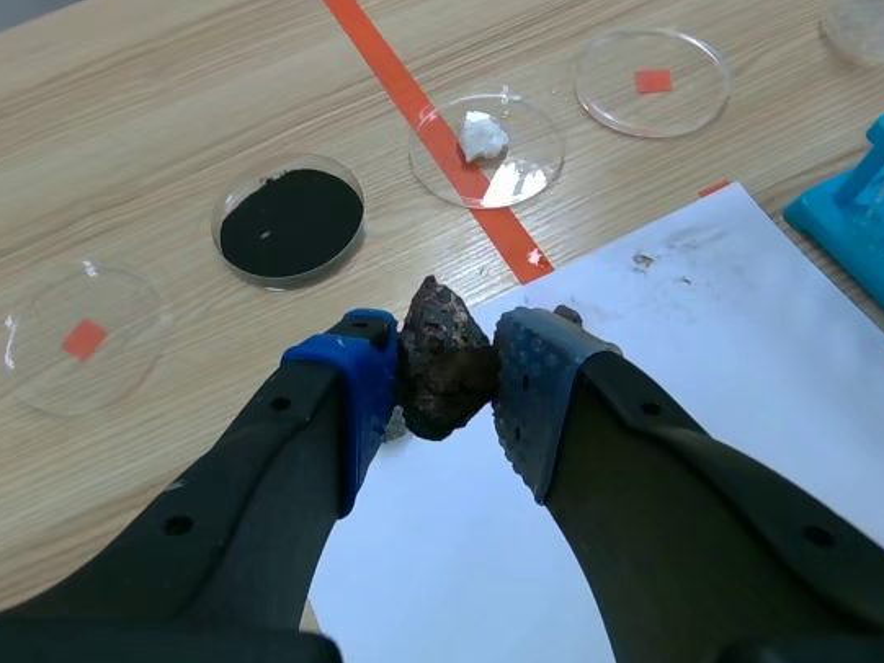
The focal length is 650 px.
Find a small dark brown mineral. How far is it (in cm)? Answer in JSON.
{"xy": [445, 355], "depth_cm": 13.2}
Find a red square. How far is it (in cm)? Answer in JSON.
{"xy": [85, 338], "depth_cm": 34.9}
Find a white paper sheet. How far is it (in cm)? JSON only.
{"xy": [450, 583], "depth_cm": 27.4}
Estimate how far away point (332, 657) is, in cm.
5.2
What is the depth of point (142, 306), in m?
0.36
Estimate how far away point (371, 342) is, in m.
0.12
